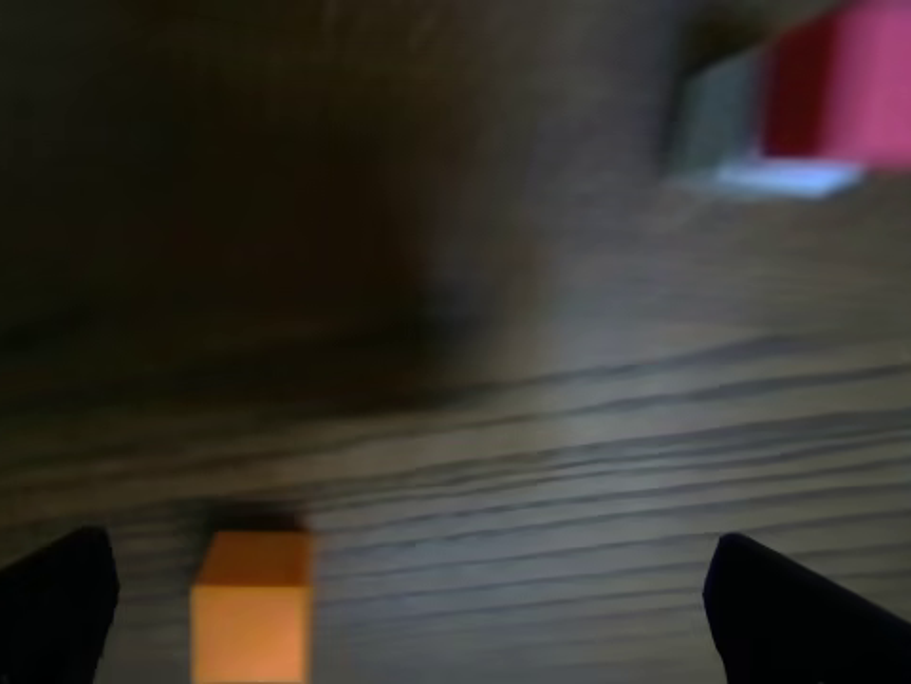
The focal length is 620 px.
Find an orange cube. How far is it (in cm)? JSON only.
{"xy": [255, 607], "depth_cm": 13.9}
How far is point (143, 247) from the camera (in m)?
0.14
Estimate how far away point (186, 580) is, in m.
0.16
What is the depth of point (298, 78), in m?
0.14
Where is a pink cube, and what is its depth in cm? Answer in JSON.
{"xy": [910, 78], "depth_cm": 10.7}
